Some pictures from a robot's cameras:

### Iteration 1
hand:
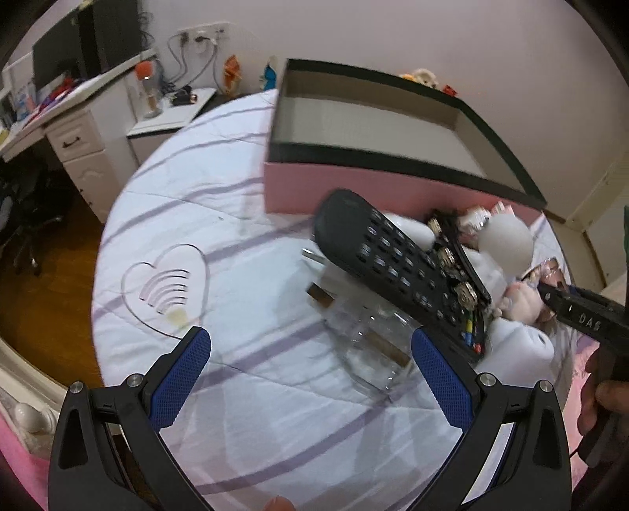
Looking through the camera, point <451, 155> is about 25.7 cm away.
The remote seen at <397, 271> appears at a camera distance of 11.1 cm.

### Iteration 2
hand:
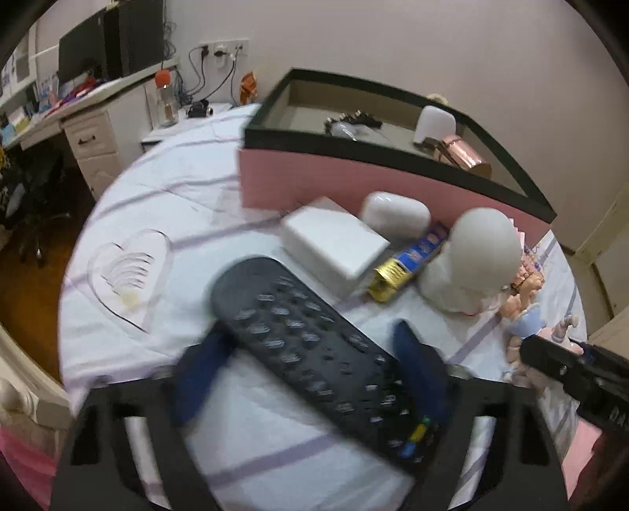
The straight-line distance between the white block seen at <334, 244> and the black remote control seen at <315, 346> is 5.4 cm.

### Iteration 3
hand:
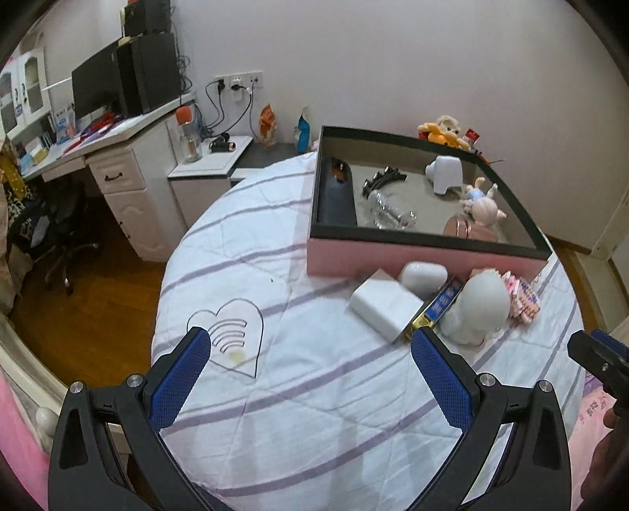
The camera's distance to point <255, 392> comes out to 14.8 cm.
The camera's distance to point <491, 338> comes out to 17.1 cm.
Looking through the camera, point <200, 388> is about 14.6 cm away.
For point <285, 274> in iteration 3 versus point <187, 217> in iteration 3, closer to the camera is point <285, 274> in iteration 3.
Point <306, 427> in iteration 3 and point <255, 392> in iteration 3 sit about 4.3 cm from each other.
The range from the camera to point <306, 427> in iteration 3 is 13.2 cm.
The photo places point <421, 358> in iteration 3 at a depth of 9.4 cm.
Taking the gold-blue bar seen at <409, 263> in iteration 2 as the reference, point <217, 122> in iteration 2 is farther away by 11.4 cm.
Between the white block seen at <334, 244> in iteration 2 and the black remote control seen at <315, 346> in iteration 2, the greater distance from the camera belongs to the white block.
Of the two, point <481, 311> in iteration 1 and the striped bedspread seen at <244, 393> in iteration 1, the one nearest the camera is the striped bedspread seen at <244, 393> in iteration 1.
